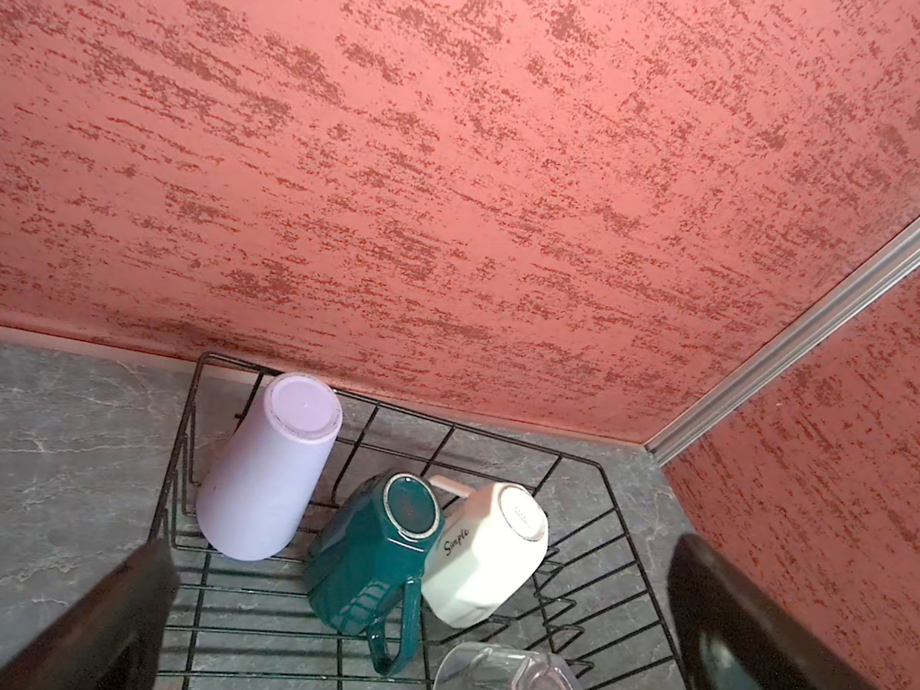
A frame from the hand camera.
Q1. What's the camera depth reading for the lavender tumbler?
A) 1002 mm
B) 201 mm
C) 344 mm
D) 587 mm
A1. C) 344 mm

Q2. Set the gripper width for the lavender tumbler: how wide is it?
A) 71 mm
B) 136 mm
C) 19 mm
D) 37 mm
A2. A) 71 mm

Q3. From end to end, how long is the lavender tumbler?
A) 34 mm
B) 55 mm
C) 88 mm
D) 141 mm
A3. D) 141 mm

Q4. Depth reading at the dark teal cup?
A) 353 mm
B) 500 mm
A4. A) 353 mm

